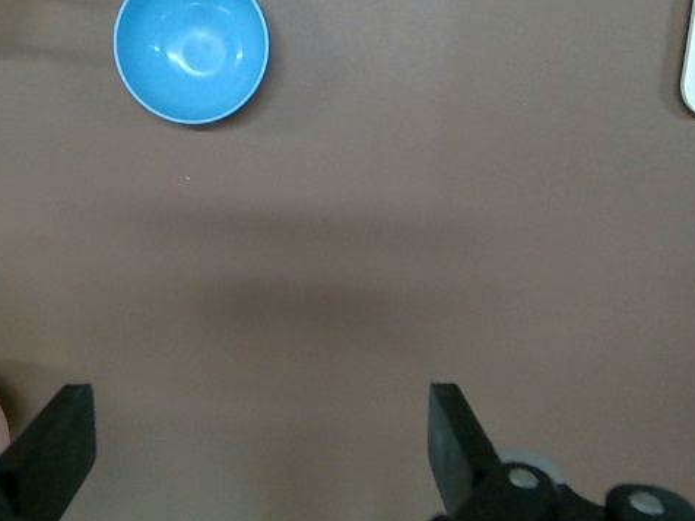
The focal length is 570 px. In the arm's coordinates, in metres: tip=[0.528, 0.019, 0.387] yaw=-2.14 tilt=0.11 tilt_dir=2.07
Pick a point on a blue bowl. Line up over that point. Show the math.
Blue bowl: pixel (192, 44)
Where the gripper would land: (310, 170)
Gap right in the picture ≈ -0.108 m
Gap up in the picture ≈ 0.122 m
Picture right, in the arm's axes = (cos(yaw), sin(yaw)) = (cos(-2.14), sin(-2.14)) = (-0.539, -0.842)
Picture up, in the arm's axes = (-sin(yaw), cos(yaw)) = (0.842, -0.539)
Move = gap right · picture right + gap up · picture up = -0.108 · (-0.539, -0.842) + 0.122 · (0.842, -0.539) = (0.161, 0.025) m
New position = tip + move = (0.528, 0.019) + (0.161, 0.025) = (0.689, 0.044) m
Distance to move = √(0.161² + 0.025²) = 0.163 m
Lined up before moving (within 0.02 m)? 0.163 ≥ 0.02, so no
